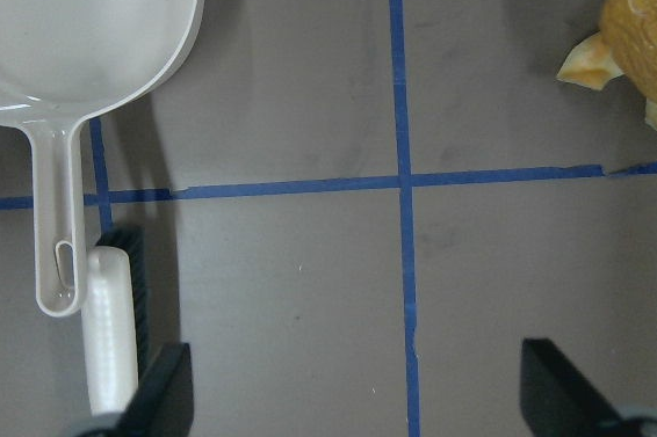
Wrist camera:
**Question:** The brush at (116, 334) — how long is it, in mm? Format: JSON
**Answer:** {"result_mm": 133}

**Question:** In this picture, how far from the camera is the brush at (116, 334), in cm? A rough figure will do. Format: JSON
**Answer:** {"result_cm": 39}

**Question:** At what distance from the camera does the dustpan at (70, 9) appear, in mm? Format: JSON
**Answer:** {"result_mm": 417}

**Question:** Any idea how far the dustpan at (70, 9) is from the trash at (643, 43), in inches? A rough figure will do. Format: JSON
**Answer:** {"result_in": 16}

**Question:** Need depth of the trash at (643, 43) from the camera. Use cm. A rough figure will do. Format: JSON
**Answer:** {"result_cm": 34}

